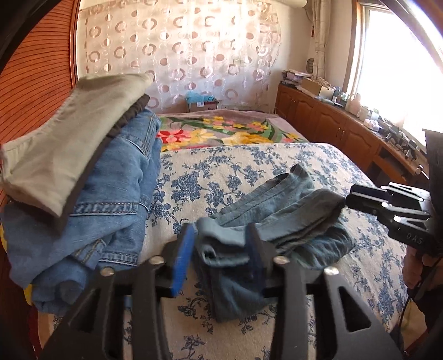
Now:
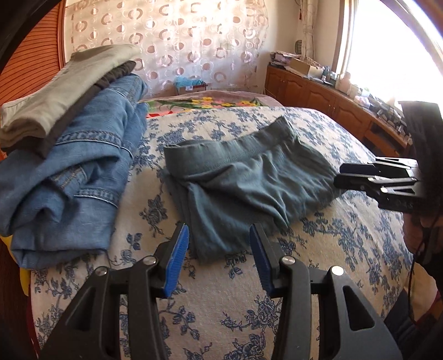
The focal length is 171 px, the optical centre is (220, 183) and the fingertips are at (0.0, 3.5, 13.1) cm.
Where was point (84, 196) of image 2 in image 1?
[105, 261]
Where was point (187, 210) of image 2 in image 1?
[207, 275]
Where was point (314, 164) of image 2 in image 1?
[328, 224]
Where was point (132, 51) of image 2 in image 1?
[144, 85]
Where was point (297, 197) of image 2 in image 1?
[308, 265]
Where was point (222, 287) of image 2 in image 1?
[235, 340]
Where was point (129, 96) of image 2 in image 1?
[143, 146]
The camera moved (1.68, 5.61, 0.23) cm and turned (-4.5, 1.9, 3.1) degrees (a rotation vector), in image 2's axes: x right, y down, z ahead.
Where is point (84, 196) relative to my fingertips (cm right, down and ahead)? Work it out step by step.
Match in image 1: (105, 261)
Lens distortion: too large to triangulate
Depth: about 11.7 cm
Right of the camera: about -12.2 cm
Down from the camera: about 1.1 cm
From the fingertips = (right, down, depth) - fingertips = (-12.2, 1.1, 11.7) - (0.0, 3.5, 13.1) = (-12.2, -2.4, -1.4) cm
Would the fingertips close on that exact spot? no
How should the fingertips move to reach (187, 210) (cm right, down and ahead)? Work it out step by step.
Match in image 1: (207, 275)
Lens distortion: too large to triangulate
Depth: about 15.8 cm
Right of the camera = (x - centre x) * depth / focal length = (187 - 220) * 15.8 / 171 = -3.0 cm
Down from the camera = (y - centre y) * depth / focal length = (210 - 183) * 15.8 / 171 = 2.5 cm
From the fingertips = (right, down, depth) - fingertips = (-3.0, 2.5, 15.8) - (0.0, 3.5, 13.1) = (-3.0, -1.0, 2.7) cm
Would the fingertips close on that exact spot? no
